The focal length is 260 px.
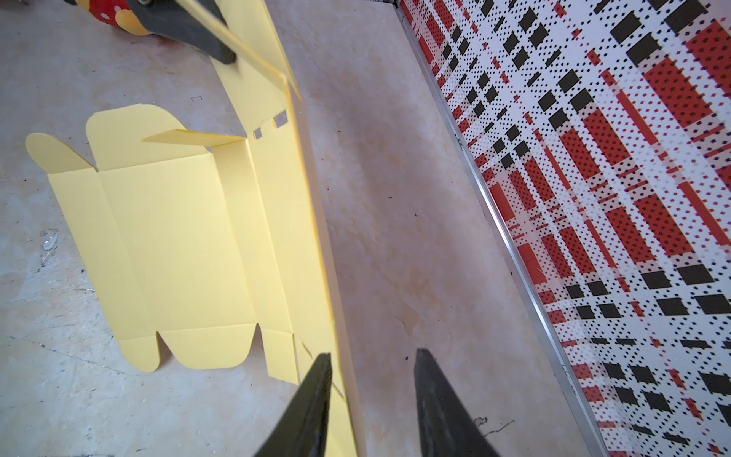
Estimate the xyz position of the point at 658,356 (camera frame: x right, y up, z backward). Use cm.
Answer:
(36.0, -15.7, -32.0)

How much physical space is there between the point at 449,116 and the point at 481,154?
9.9 cm

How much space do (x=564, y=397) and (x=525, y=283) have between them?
6.07 inches

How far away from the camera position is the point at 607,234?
0.344 m

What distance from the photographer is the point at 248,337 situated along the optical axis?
22.9cm

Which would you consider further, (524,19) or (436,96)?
(436,96)

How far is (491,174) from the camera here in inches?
19.39

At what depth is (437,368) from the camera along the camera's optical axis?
0.082m

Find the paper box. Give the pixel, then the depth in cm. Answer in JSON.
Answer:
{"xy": [178, 237], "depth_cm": 19.8}

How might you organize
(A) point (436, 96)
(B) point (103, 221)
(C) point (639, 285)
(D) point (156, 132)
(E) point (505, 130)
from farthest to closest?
(A) point (436, 96) → (E) point (505, 130) → (C) point (639, 285) → (B) point (103, 221) → (D) point (156, 132)

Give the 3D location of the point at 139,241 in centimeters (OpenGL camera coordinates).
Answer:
(-18.1, -1.3, -20.0)

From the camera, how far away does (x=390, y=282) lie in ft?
1.137

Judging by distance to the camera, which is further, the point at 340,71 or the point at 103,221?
the point at 340,71

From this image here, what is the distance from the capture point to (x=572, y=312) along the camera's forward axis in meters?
0.409

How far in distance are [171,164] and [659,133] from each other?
471mm

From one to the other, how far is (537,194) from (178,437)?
539 mm

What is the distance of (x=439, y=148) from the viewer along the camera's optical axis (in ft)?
1.517

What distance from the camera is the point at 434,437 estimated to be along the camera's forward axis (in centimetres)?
6.9
